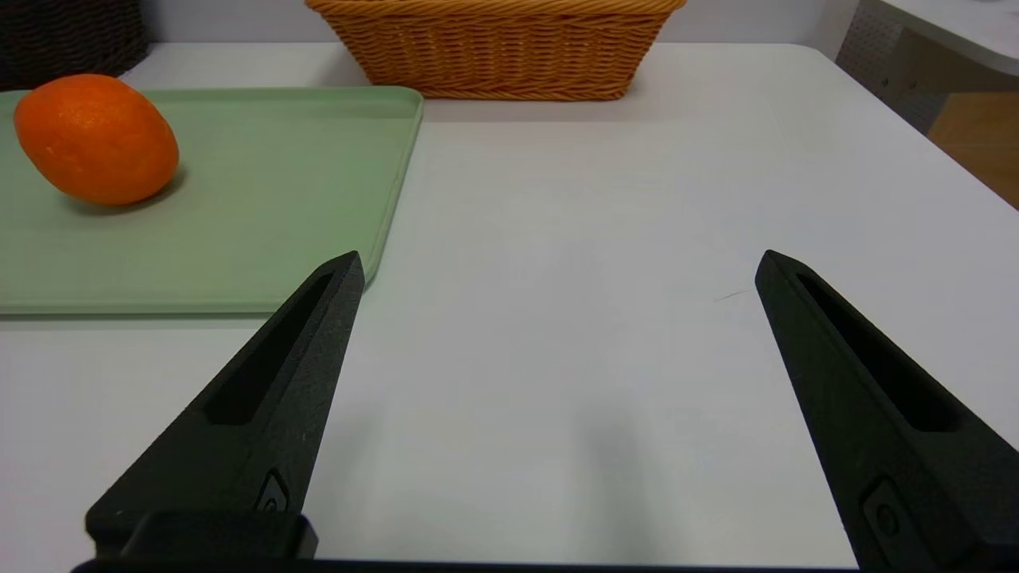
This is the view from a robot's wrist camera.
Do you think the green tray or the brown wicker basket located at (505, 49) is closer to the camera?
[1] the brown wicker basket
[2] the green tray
2
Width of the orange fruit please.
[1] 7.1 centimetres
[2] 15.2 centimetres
1
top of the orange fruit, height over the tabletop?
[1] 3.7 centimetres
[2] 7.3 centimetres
2
